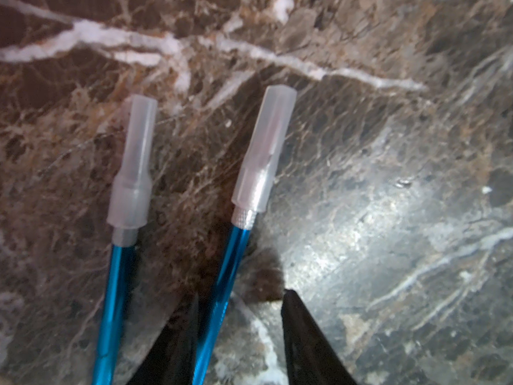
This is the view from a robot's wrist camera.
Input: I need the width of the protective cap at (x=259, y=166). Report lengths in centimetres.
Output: roughly 1.2 cm
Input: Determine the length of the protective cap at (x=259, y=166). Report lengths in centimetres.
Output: roughly 4.3 cm
